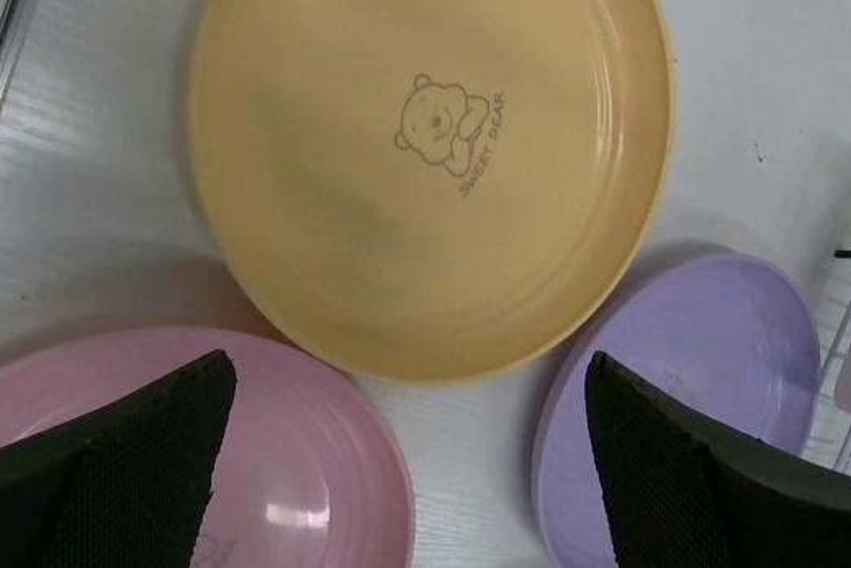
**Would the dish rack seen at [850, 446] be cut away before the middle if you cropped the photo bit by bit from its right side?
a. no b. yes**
b

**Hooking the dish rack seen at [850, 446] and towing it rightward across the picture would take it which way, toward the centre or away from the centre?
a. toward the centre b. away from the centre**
b

